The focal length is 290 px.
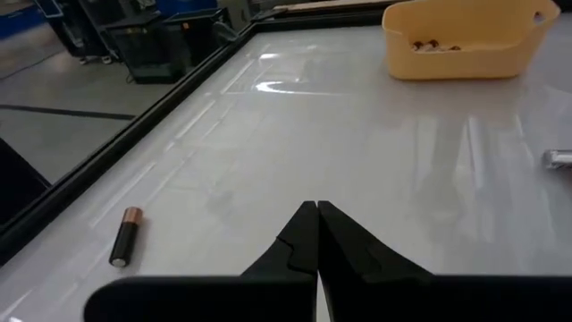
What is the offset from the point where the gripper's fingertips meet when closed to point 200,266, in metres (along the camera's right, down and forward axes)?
(-0.071, 0.053, 0.093)

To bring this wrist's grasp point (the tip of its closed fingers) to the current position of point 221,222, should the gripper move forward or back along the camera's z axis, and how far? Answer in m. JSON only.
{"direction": "forward", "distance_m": 0.118}

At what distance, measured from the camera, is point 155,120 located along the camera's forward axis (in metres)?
0.364

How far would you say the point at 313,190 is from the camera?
0.236 metres

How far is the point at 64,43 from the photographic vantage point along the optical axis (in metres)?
3.387

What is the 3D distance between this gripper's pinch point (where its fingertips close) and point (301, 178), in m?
0.138

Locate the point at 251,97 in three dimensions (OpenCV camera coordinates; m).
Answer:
(-0.047, -0.086, 0.373)

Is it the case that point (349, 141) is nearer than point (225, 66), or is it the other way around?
point (349, 141)

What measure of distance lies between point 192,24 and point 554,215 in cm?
246.5

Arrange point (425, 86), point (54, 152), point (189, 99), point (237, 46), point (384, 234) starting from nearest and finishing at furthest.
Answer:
point (384, 234), point (425, 86), point (189, 99), point (237, 46), point (54, 152)

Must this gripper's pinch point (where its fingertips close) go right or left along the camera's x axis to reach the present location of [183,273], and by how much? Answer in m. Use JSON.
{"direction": "left", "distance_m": 0.082}

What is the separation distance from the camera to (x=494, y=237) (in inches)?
7.07

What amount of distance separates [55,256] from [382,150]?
0.285 metres

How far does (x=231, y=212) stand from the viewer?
0.767 ft

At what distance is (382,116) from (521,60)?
14.9cm

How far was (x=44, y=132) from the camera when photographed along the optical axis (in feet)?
7.517

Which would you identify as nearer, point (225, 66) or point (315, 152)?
point (315, 152)

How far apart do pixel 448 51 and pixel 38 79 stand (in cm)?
448.3

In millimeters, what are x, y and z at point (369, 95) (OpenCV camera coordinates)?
(92, -77, 326)

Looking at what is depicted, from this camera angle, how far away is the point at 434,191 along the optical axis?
8.39 inches

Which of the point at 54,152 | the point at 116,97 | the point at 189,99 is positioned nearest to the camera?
the point at 189,99

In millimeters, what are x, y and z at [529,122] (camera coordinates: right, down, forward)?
(210, -36, 249)

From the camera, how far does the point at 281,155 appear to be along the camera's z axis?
27.6cm

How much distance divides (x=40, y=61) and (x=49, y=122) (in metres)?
2.329

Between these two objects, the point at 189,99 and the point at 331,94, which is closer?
the point at 331,94

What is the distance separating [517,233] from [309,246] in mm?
178

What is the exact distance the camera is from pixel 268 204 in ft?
0.764
